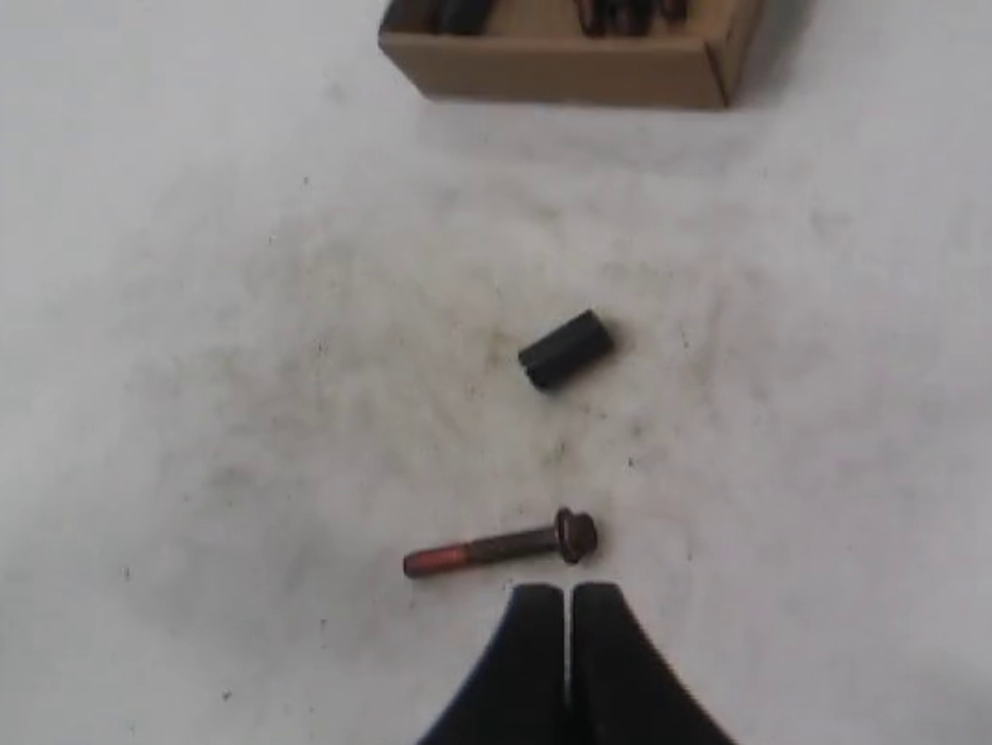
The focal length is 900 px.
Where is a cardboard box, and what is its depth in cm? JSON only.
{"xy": [565, 65], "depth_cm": 36.7}
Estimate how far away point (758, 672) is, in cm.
28.5
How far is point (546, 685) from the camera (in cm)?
9.0
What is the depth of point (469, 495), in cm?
34.1
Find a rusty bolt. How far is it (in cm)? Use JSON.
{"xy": [500, 548], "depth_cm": 32.0}
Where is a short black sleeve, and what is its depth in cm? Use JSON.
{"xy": [565, 347], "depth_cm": 33.4}
